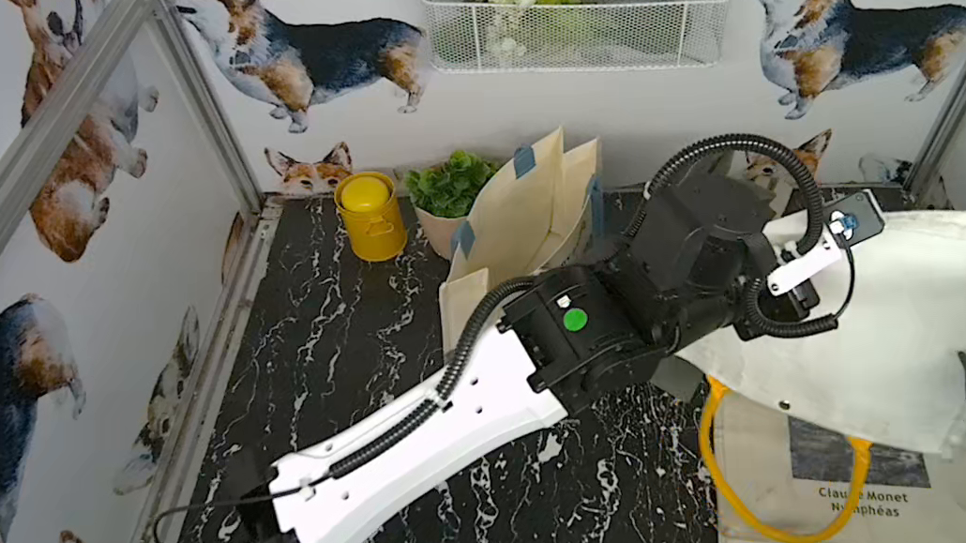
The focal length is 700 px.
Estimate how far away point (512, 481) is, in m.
0.911
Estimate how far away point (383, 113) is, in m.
1.138
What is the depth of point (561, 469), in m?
0.923
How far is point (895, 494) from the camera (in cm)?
87.4
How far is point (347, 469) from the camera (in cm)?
41.9
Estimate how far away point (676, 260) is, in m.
0.412
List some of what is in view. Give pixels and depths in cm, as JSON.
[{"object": "yellow cylindrical canister", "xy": [373, 227], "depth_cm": 108.4}, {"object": "small potted green plant", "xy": [443, 196], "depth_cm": 104.5}, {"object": "white wire mesh basket", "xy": [634, 8], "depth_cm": 86.3}]
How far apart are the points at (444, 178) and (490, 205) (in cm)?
14.6
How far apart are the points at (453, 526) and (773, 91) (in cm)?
80.6
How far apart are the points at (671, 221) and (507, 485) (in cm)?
60.5
